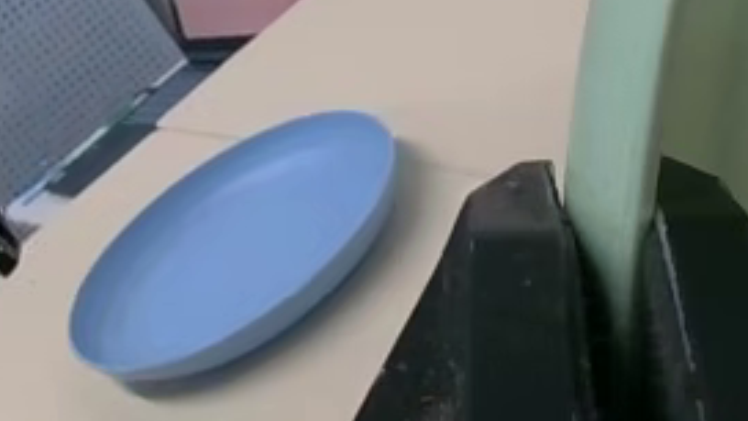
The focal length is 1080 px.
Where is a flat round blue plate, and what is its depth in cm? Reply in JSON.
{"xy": [237, 246], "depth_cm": 56.1}
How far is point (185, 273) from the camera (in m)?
0.567
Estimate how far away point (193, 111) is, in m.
0.775
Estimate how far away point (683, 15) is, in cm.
7.7
